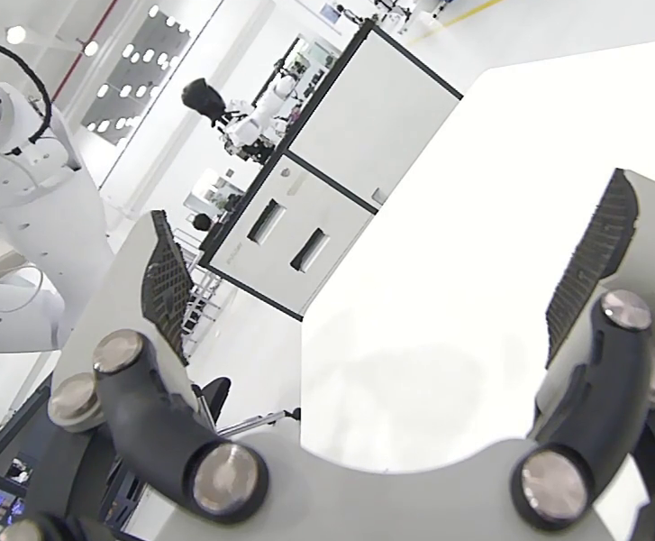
Work out how far the surface at (641, 28) is from the camera's viewpoint.
Answer: 1392 millimetres
Work out how far the surface at (364, 111) is from the camera's viewpoint.
Answer: 968 millimetres
Work out how far the surface at (609, 33) is from the camera's viewpoint.
Answer: 1582 millimetres
Work out how far the surface at (174, 166) is from the camera's viewpoint.
Answer: 5512 millimetres
Work out how far the surface at (369, 238) is from the camera's viewpoint.
Answer: 789 millimetres
Work out how far the surface at (461, 441) is from the camera's viewpoint.
Answer: 338 millimetres
